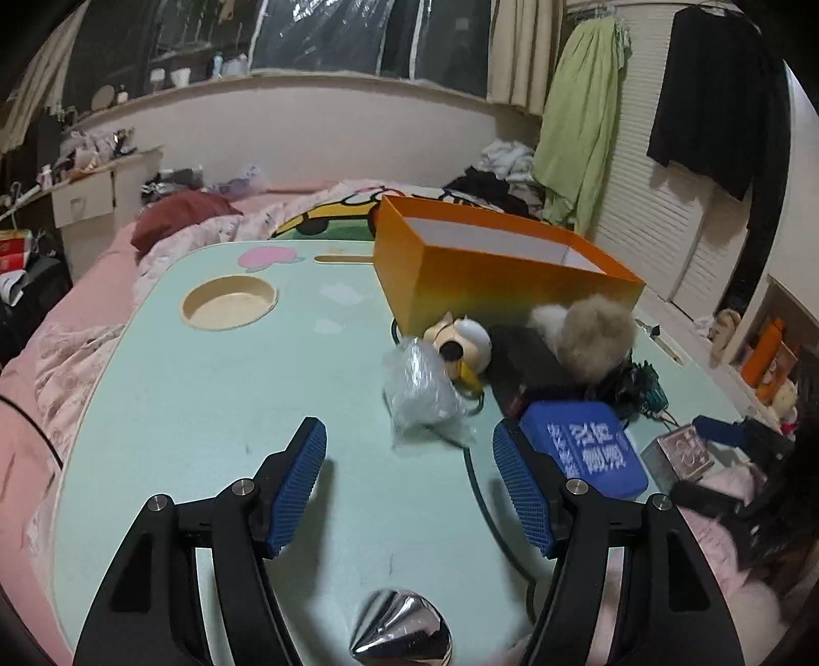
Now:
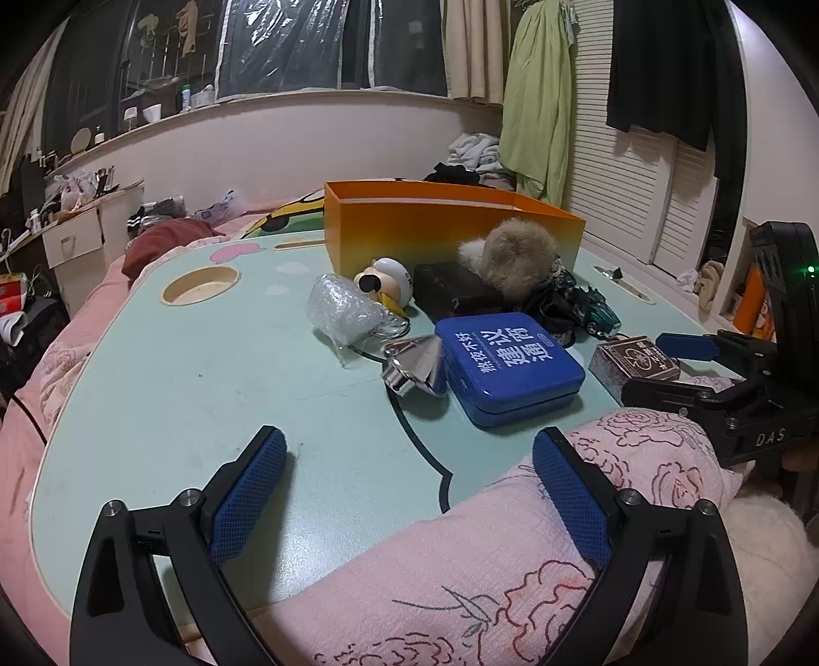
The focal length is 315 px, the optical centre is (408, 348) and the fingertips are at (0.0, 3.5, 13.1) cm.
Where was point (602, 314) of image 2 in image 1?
[655, 395]
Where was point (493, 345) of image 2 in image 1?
[579, 445]
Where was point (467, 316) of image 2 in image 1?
[553, 400]
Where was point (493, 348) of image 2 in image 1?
[579, 449]
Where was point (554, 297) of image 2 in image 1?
[626, 381]
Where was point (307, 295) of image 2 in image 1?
[378, 353]
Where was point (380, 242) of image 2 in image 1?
[457, 293]
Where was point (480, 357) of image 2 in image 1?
[567, 459]
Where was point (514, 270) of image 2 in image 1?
[599, 353]
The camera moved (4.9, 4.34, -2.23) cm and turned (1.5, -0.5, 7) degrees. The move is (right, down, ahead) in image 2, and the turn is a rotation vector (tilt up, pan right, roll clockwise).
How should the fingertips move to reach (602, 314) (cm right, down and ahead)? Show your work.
In image 1: (655, 395)
Lens distortion: too large to triangulate
Depth by eye: about 20.6 cm
Right of the camera: about 14.7 cm
Down from the camera: about -2.6 cm
From the fingertips = (right, down, depth) - fingertips = (14.7, -2.6, 20.6) - (0.0, 3.5, 13.1) = (14.7, -6.1, 7.5) cm
Would the fingertips close on that exact spot? no
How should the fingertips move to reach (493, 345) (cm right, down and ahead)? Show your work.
In image 1: (579, 445)
Lens distortion: too large to triangulate
Depth by eye: about 15.4 cm
Right of the camera = (x - centre x) * depth / focal length = (493 - 408) * 15.4 / 315 = 4.2 cm
Down from the camera = (y - centre y) * depth / focal length = (345 - 348) * 15.4 / 315 = -0.1 cm
From the fingertips = (right, down, depth) - fingertips = (4.2, -0.1, 15.4) - (0.0, 3.5, 13.1) = (4.2, -3.6, 2.3) cm
Would the fingertips close on that exact spot? no
